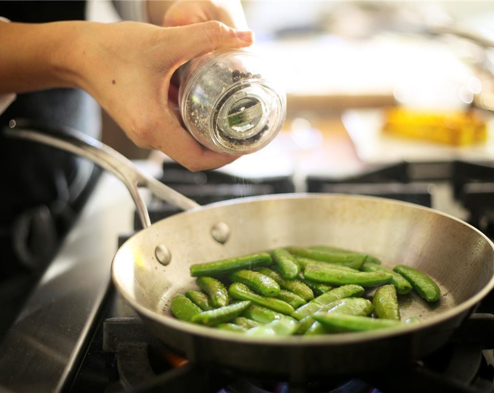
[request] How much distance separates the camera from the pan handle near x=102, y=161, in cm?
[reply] 55.4
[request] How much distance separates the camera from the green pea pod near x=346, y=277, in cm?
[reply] 49.7
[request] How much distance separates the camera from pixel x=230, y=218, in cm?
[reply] 57.4
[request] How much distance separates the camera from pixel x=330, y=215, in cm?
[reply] 58.0
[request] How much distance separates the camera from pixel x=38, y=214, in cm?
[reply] 78.9
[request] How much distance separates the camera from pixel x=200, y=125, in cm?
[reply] 49.0
